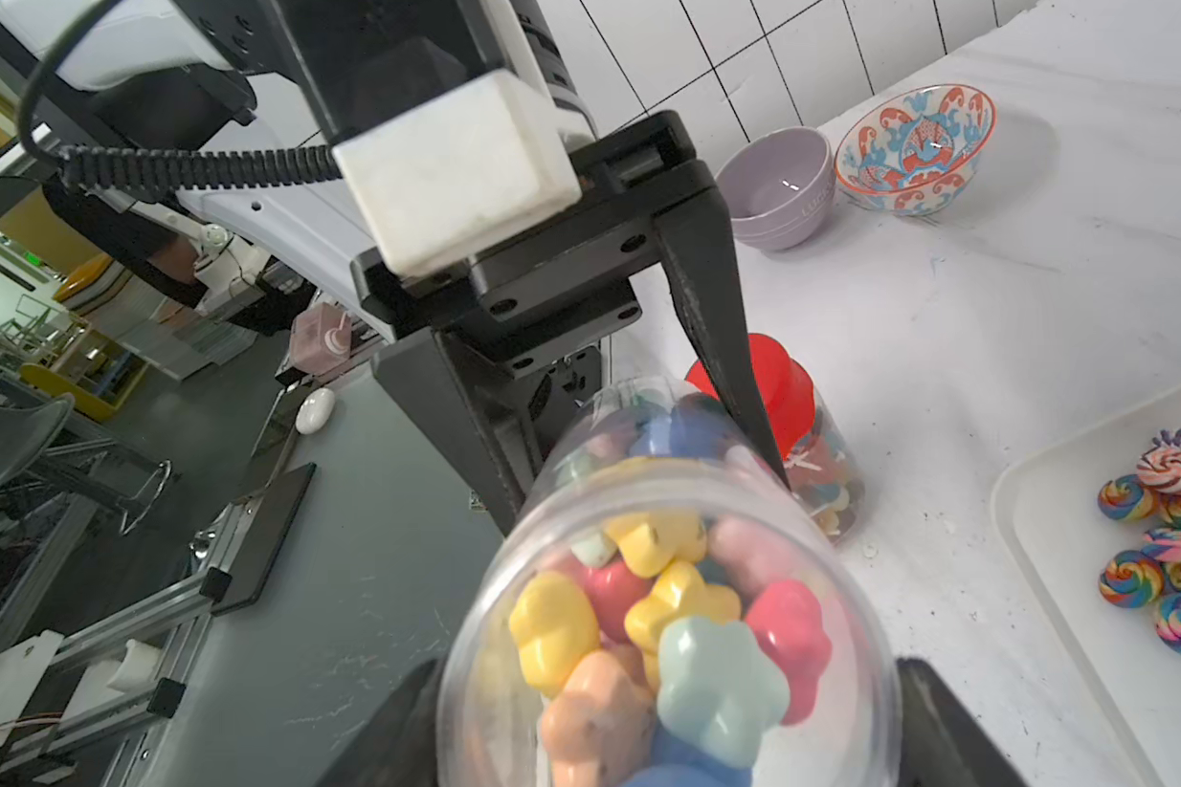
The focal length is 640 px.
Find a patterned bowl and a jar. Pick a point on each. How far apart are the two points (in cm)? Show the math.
Patterned bowl: at (908, 153), depth ≈ 55.7 cm
Jar: at (672, 683), depth ≈ 8.4 cm
Gap across the image ≈ 27.9 cm
Depth gap = 55.7 − 8.4 = 47.3 cm
Distance = √(gap across the image² + depth gap²) = √(27.9² + 47.3²) = 54.9 cm
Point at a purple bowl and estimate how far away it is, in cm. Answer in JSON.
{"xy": [755, 181], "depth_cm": 60.3}
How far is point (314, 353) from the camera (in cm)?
92.3
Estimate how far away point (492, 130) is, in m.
0.100
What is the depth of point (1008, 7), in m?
0.670
